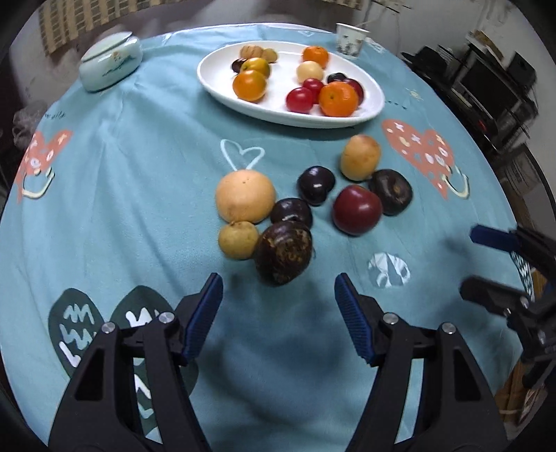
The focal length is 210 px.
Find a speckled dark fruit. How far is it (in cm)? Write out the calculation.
Pixel: (283, 252)
Opposite edges: (257, 270), (310, 232)
Span in pixels = sqrt((310 - 257)^2 + (270 - 232)^2) = 65 px
True span: about 4.1 cm
Depth = focal length * true span / span in pixels = 210 * 4.1 / 65 = 13.2 cm
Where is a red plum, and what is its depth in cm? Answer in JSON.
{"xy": [356, 209], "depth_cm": 14.8}
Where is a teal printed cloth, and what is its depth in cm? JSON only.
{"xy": [139, 191], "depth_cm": 15.9}
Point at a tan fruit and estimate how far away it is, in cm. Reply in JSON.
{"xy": [360, 157], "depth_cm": 16.9}
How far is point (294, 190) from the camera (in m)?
0.180
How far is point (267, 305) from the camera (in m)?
0.138
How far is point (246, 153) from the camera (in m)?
0.189
